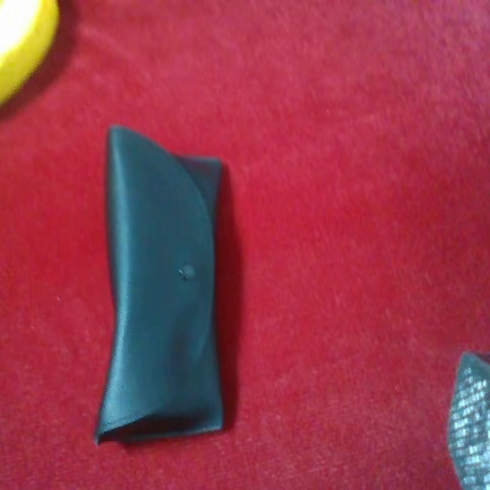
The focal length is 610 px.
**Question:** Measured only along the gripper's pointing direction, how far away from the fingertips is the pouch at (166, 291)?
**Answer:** about 200 millimetres

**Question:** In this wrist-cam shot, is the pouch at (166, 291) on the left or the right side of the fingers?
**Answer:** left

